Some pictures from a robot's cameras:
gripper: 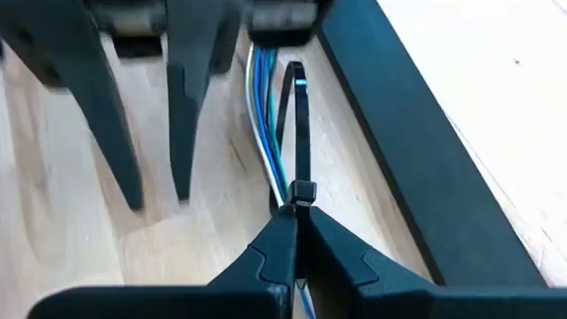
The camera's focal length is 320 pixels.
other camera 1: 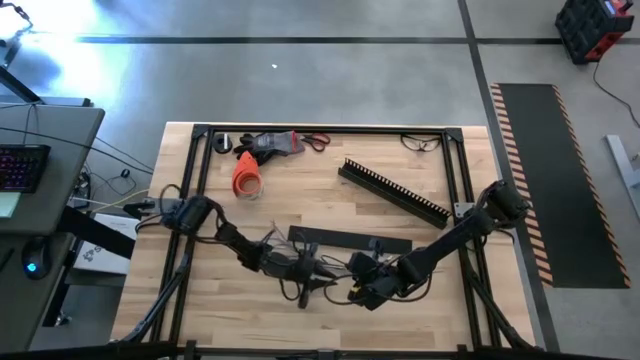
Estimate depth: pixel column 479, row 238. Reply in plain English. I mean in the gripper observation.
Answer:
Depth: 6.9 inches.
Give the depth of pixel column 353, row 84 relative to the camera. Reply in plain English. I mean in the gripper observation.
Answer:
Roughly 8.3 inches.
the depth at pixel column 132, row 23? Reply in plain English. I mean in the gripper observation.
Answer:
4.8 inches, roughly.
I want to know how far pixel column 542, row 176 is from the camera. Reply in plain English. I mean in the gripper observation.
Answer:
It's about 7.8 inches away.
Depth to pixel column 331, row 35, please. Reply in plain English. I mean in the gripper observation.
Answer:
8.9 inches, roughly.
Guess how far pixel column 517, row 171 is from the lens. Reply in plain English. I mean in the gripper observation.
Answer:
Maybe 7.8 inches.
